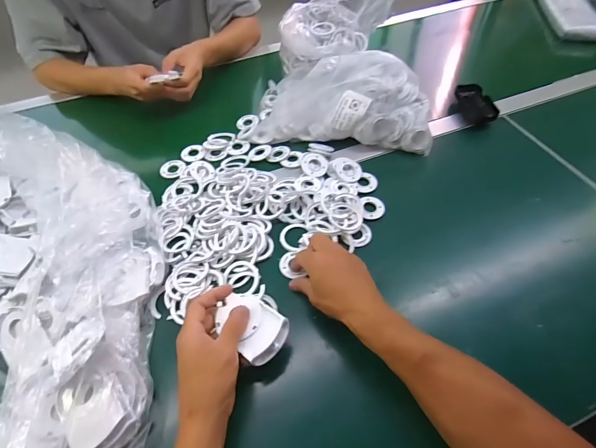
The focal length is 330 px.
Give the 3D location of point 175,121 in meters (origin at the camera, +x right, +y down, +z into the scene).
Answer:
(-0.342, -0.286, 0.931)

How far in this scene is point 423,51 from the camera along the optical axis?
2.40m

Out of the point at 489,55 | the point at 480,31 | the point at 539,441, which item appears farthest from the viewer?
the point at 489,55

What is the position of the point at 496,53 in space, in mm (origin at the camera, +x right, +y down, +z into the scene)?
(852, -734, 1435)

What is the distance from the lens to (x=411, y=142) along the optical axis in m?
0.59

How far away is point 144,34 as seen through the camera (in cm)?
78.4

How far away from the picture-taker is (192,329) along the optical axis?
35.6cm

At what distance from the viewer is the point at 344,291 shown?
1.184 feet

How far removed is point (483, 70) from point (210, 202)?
153.8 centimetres

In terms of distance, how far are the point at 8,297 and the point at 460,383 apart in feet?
1.81

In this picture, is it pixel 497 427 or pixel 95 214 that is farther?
pixel 95 214

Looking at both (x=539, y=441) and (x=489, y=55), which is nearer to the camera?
(x=539, y=441)

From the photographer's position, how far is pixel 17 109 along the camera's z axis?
0.78 meters

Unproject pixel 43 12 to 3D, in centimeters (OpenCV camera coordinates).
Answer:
(-52.1, -43.2, 68.3)

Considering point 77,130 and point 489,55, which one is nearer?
point 77,130

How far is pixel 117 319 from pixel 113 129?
68.8 centimetres

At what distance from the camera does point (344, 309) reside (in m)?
0.36

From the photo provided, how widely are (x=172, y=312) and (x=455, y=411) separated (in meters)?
0.34

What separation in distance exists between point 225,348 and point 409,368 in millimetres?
187

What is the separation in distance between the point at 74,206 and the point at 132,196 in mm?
96

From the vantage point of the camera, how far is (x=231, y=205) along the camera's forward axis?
52.6 cm

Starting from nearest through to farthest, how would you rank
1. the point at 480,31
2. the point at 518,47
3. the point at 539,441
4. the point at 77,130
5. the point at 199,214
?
the point at 539,441
the point at 199,214
the point at 77,130
the point at 480,31
the point at 518,47

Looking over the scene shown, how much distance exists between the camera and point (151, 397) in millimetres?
374
